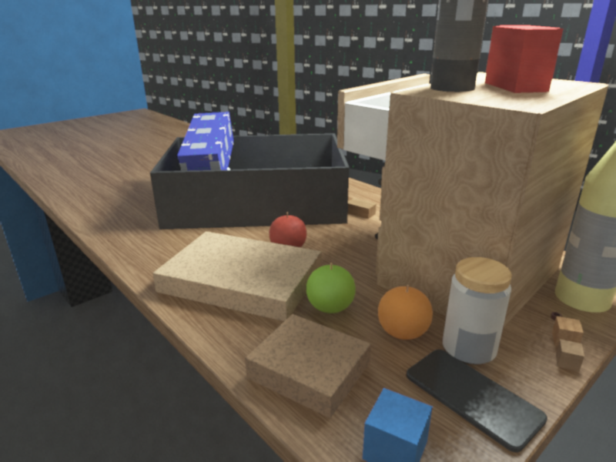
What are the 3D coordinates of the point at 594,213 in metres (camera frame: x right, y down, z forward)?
(0.385, -0.023, 0.618)

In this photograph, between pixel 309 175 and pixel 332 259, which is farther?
pixel 309 175

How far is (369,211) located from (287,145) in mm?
295

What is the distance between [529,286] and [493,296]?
7.34 inches

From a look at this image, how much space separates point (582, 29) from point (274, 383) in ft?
8.768

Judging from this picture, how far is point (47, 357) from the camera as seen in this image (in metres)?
1.637

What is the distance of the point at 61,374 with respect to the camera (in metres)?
1.561

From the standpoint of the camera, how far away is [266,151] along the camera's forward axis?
1.126 m

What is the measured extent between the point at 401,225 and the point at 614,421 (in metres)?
1.191

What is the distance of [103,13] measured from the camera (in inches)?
70.24

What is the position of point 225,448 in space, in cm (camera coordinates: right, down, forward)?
(-23.3, 61.2, 129.6)

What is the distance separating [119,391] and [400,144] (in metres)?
1.304

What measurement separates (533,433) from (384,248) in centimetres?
31.4

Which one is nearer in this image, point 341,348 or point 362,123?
point 341,348

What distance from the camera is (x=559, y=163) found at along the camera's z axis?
1.941ft

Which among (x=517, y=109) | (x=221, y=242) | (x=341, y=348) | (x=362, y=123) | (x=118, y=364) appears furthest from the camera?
(x=118, y=364)

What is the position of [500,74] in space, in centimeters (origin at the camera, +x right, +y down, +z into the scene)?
(26.3, -21.5, 63.1)

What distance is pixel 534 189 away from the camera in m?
0.550

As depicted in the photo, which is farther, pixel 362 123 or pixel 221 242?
pixel 221 242

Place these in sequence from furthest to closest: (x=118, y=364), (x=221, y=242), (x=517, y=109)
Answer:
(x=118, y=364) → (x=221, y=242) → (x=517, y=109)

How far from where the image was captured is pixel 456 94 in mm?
595

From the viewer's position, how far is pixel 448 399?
514 mm

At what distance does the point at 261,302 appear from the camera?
65.4cm
